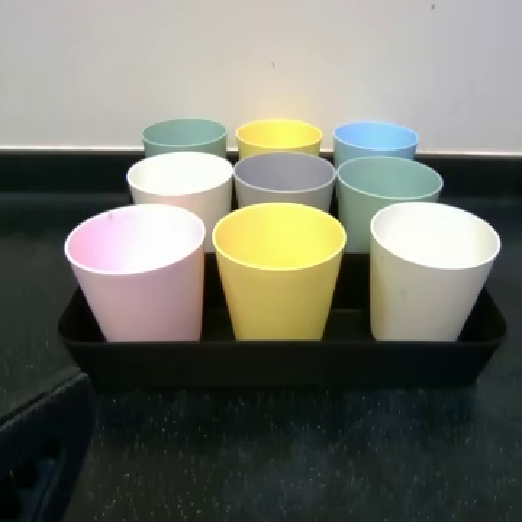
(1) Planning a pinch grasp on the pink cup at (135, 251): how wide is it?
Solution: Approx. 6.6 cm
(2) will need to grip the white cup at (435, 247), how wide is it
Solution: Approx. 6.3 cm
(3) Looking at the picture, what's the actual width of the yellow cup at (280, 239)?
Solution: Approx. 6.3 cm
